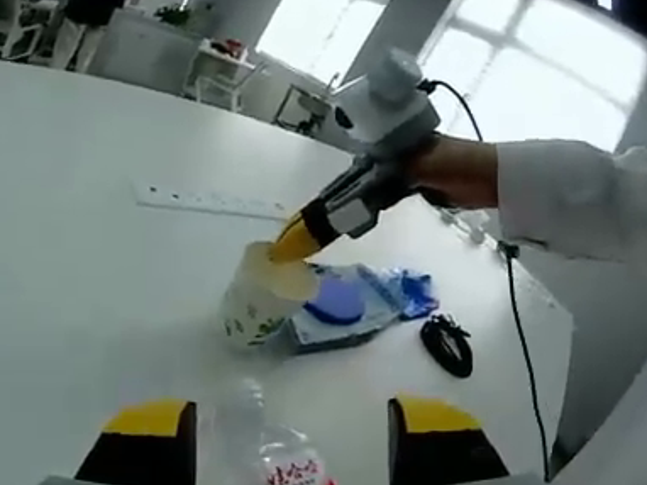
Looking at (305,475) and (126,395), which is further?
(126,395)

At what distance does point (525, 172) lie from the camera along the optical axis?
23.3 cm

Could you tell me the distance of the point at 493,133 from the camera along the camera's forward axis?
2360mm

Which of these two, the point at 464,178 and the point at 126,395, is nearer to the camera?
the point at 126,395

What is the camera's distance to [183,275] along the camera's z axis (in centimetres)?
34.1

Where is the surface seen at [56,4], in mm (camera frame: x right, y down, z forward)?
(-1994, -1865, 1694)

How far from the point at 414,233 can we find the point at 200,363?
0.791 meters

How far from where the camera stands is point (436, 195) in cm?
28.3

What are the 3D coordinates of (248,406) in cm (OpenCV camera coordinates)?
(-5.8, 12.9, 25.6)

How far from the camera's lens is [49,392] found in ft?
0.543

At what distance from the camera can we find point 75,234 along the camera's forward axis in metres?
0.292

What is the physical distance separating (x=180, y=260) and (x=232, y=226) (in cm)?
12.9

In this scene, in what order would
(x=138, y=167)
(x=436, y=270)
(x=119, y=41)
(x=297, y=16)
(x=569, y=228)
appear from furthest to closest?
1. (x=297, y=16)
2. (x=119, y=41)
3. (x=436, y=270)
4. (x=138, y=167)
5. (x=569, y=228)

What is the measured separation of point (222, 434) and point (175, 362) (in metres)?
0.070

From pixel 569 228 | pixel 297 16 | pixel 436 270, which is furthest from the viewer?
pixel 297 16

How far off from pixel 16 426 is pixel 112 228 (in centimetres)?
24.2

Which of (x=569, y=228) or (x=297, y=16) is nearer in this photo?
(x=569, y=228)

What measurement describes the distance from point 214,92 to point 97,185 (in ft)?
8.334

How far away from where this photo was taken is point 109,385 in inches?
7.86

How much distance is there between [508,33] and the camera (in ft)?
7.287

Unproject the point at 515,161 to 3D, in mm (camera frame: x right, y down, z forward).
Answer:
(147, -60, 238)

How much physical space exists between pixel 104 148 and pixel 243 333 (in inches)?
15.10

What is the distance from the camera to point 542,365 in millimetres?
687
